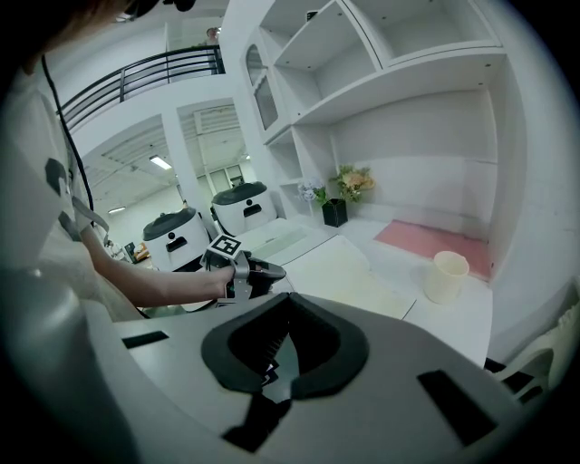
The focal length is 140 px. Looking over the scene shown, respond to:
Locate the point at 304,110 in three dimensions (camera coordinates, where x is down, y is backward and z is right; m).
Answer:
(-0.541, -0.516, 0.073)

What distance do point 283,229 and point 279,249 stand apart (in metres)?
0.099

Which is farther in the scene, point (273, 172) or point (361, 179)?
point (273, 172)

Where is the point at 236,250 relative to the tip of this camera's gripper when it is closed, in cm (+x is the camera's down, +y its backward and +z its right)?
(-0.4, -17.6, -10.5)

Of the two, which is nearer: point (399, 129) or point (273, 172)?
point (399, 129)

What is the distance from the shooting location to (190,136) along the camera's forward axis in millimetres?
2268

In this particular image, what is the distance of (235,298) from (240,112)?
2058 mm

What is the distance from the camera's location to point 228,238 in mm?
303

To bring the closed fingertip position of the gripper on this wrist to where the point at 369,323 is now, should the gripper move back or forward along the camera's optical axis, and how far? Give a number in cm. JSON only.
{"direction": "back", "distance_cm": 4.8}

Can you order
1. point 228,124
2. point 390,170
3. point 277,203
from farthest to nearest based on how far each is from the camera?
point 228,124, point 277,203, point 390,170

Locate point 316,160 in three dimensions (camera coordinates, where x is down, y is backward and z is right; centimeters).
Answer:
(-31.6, -60.5, 13.0)

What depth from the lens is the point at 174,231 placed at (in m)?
0.841

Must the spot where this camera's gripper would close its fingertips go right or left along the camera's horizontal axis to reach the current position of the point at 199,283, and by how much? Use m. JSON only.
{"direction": "left", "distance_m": 0.159}

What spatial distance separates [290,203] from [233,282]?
27.55 inches

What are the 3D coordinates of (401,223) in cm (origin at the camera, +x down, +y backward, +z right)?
(-1.8, -48.1, 46.7)

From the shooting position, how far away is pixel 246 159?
3.927 meters

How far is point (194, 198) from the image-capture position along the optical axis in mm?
1526

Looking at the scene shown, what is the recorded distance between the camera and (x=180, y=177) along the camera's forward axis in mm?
1390

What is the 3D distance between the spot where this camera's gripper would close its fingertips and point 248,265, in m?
0.180

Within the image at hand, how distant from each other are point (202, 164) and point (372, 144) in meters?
4.372

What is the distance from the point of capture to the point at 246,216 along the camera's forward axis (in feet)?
3.748

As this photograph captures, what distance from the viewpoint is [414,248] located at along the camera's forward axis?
0.343 meters

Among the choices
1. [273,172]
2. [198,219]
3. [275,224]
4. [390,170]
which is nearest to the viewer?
[390,170]

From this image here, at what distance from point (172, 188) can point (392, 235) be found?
520.0 cm

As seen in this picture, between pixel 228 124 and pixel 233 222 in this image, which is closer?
pixel 233 222

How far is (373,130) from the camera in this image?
444 mm

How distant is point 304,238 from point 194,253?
890mm
